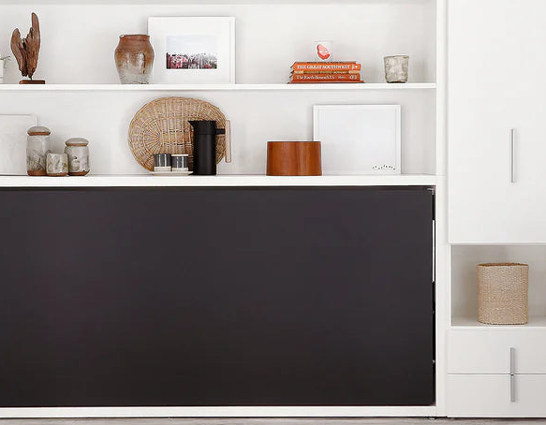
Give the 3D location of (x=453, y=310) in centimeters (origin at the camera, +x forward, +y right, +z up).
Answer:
(405, 80, -43)

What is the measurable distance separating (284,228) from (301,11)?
101cm

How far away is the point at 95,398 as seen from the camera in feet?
11.7

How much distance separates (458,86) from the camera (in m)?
3.60

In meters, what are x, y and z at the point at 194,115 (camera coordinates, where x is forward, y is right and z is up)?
(3.82, -0.35, 0.43)

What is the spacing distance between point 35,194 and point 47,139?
365mm

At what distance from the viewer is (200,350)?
3.58 meters

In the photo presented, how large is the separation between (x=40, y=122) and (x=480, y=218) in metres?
1.92

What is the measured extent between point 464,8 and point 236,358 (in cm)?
169

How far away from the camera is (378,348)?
3647 millimetres

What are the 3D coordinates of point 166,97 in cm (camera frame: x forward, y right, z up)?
(381, -47, 51)

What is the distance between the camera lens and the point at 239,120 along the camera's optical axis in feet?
12.8

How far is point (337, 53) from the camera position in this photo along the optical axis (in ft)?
12.9

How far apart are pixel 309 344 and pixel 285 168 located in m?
0.72

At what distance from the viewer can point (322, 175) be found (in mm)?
3772

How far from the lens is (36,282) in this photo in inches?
138

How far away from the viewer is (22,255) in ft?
11.4

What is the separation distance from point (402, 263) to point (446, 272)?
186 millimetres
